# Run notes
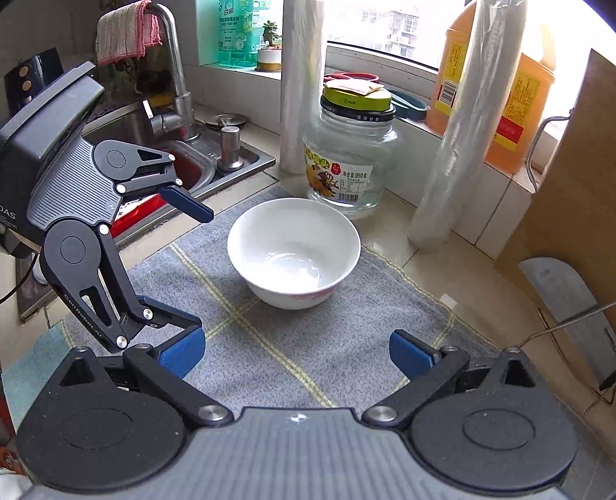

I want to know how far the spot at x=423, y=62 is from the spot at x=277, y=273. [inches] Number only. 16.0
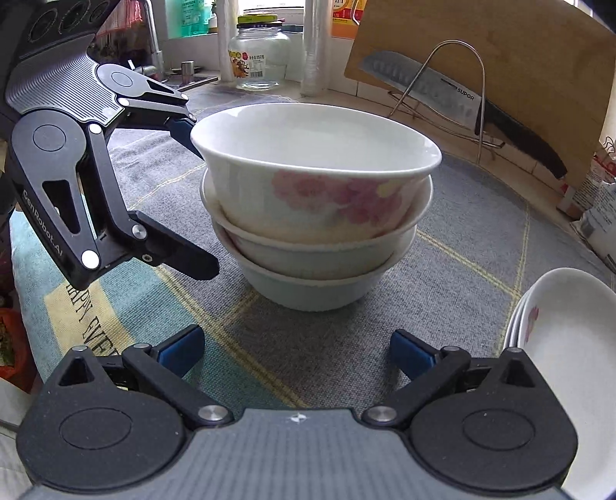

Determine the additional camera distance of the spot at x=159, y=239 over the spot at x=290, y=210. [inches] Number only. 1.3
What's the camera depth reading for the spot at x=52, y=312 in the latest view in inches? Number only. 6.0
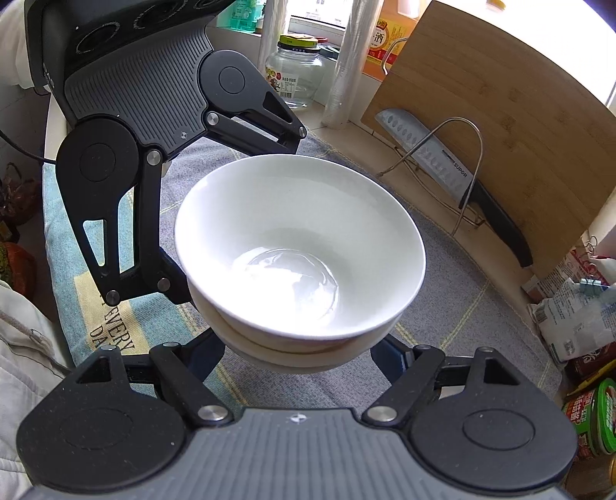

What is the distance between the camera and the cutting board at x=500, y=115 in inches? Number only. 10.3
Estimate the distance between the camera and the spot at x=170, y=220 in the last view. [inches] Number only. 11.5
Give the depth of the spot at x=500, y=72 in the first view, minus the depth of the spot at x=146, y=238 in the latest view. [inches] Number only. 1.0
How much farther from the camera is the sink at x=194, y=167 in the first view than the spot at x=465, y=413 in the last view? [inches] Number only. 14.3
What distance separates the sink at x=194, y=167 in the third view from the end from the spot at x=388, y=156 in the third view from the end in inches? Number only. 11.5
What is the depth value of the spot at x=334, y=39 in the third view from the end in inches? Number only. 16.9
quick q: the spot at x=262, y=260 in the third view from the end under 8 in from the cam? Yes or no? No
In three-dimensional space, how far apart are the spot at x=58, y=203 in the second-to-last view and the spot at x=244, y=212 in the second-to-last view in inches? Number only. 3.2
